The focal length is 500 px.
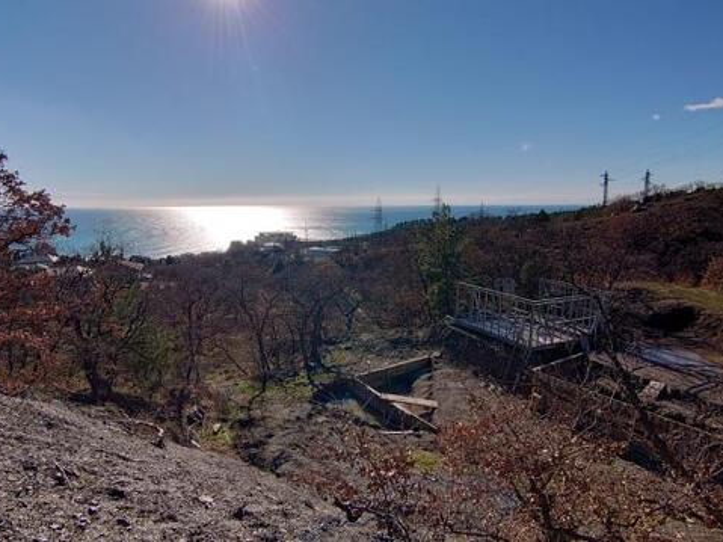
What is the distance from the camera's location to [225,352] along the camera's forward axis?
23639 millimetres

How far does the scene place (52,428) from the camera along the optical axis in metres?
6.98

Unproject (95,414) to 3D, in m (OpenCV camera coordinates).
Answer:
(-5.58, 3.01, 9.96)

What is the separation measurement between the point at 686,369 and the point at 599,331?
8.08 feet

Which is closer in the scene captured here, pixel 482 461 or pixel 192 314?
pixel 482 461

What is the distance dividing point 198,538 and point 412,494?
4733 millimetres

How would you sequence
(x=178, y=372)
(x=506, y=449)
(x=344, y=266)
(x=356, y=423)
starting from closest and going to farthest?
(x=506, y=449) → (x=356, y=423) → (x=178, y=372) → (x=344, y=266)

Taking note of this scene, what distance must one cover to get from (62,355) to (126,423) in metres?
6.48

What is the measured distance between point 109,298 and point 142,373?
2716 mm

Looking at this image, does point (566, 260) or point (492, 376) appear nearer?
point (492, 376)

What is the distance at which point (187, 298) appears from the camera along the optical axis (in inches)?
831

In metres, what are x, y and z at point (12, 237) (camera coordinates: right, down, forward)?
(-7.77, -0.74, 10.42)

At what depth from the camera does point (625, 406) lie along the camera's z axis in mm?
11635

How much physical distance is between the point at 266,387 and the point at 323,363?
10.1ft

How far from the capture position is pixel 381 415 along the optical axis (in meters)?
16.1

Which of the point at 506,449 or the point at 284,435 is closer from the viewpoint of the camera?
the point at 506,449

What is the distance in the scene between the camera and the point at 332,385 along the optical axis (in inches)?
733

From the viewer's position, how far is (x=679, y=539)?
22.4 ft

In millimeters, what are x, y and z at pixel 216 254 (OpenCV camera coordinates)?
(-16906, -1910, 56327)

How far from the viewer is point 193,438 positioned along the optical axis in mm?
13027

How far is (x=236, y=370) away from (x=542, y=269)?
47.4 ft

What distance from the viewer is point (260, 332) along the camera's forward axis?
22316 millimetres

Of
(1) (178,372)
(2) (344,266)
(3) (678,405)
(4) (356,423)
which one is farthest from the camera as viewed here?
(2) (344,266)
